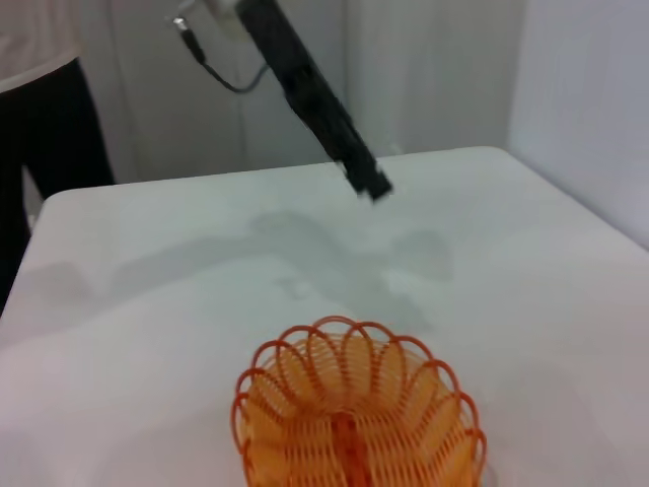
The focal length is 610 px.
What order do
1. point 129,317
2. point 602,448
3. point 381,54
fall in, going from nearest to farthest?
point 602,448
point 129,317
point 381,54

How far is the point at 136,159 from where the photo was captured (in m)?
1.759

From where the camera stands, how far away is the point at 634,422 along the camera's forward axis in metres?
0.434

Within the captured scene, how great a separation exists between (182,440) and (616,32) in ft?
1.923

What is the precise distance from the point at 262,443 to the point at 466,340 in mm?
210

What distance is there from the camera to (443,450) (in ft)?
1.188

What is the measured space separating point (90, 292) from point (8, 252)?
2.838ft

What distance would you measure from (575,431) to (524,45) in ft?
1.884

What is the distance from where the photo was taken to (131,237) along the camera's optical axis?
2.159ft

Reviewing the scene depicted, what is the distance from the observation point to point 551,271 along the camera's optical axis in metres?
0.605

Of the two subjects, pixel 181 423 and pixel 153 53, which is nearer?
pixel 181 423

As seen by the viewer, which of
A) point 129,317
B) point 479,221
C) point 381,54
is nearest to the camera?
point 129,317

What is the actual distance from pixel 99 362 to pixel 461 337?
0.960ft

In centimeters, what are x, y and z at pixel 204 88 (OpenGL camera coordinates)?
(-34.5, 42.5, -167.7)

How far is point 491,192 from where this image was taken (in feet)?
2.506

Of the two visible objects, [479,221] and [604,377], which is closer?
[604,377]

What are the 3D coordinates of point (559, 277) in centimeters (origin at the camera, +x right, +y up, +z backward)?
(22.0, -3.1, -59.6)

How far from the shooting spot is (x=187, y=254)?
0.629 m

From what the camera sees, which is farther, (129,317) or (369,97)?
(369,97)

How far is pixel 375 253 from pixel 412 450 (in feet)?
0.933

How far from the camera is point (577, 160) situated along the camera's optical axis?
2.459ft

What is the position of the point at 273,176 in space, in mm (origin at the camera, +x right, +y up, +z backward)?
(-76, 91, -804)

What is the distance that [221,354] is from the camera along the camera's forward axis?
0.493 m
